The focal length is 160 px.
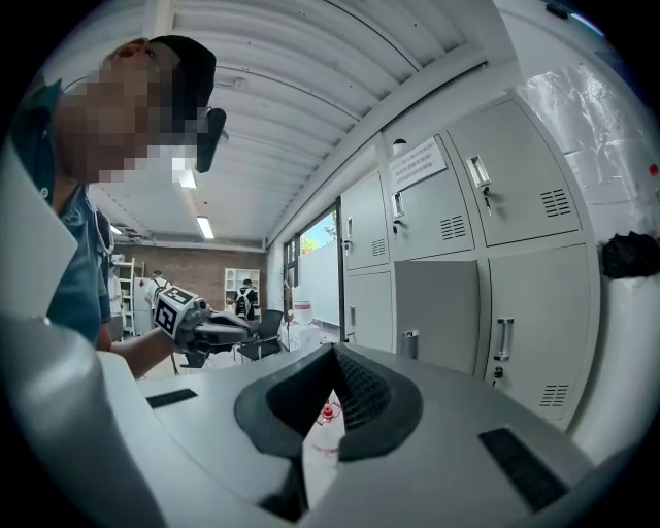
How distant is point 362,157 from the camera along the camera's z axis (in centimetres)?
145.4

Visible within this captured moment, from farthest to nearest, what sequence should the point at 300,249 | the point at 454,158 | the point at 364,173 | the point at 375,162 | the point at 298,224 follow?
the point at 300,249 > the point at 298,224 > the point at 364,173 > the point at 375,162 > the point at 454,158

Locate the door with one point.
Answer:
(438, 309)

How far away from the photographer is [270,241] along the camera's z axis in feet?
14.239

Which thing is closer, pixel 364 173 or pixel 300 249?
pixel 364 173

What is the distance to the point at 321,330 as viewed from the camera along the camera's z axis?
2.632 m

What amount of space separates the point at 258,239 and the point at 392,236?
4.916 m

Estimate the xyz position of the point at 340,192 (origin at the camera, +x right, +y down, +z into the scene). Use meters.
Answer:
(0.137, -1.048, 2.119)

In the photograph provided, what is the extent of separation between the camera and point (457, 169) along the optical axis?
0.365 metres

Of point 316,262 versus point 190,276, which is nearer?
point 316,262

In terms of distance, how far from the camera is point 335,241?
7.699 ft

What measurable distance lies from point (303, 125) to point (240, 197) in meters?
1.851

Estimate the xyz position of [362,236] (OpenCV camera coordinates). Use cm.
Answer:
(14.9, -13.6, 72.9)

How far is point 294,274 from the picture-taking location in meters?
3.762

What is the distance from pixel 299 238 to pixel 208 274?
3009 mm

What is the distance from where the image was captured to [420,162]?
1.552ft

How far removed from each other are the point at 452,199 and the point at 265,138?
6.564ft

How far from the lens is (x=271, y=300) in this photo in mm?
4329
